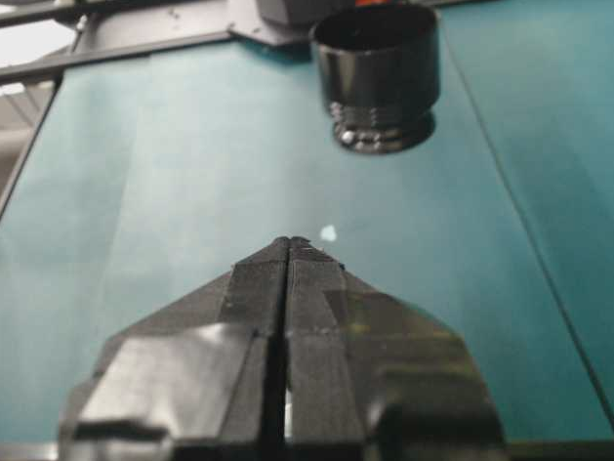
**I'm wondering how far the spot at pixel (580, 175) is from the spot at pixel (68, 151). Use cm. Round it. Digits only.**
51

**Work out how far the spot at pixel (606, 240) is from the camera's viewpoint. Use cm. Round it. Digits only.**
45

**The spot at pixel (40, 370) from the spot at pixel (114, 43), distance, in cm? Round it. Digits only.**
54

**How much is the distance from the spot at pixel (606, 240) to the spot at pixel (521, 44), in cm? Round it. Digits only.**
31

**For the spot at pixel (40, 370) and the spot at pixel (521, 44), which is farther from the camera?**
spot at pixel (521, 44)

**For this image, determine the depth of the spot at pixel (68, 151). Use cm. Round it. Digits only.**
66

**From where this photo was taken, how far away is the spot at pixel (580, 175), in cm? Round it. Digits only.**
51

**From where this photo was taken, how far away is the spot at pixel (71, 310), in cm? Round it. Digits only.**
48

